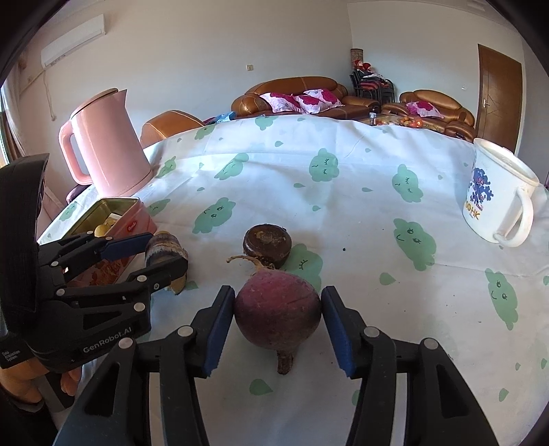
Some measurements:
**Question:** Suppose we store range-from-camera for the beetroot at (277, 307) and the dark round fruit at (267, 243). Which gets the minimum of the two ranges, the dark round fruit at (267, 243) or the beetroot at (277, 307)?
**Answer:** the beetroot

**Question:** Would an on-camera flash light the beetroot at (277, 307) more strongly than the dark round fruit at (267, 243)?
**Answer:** yes

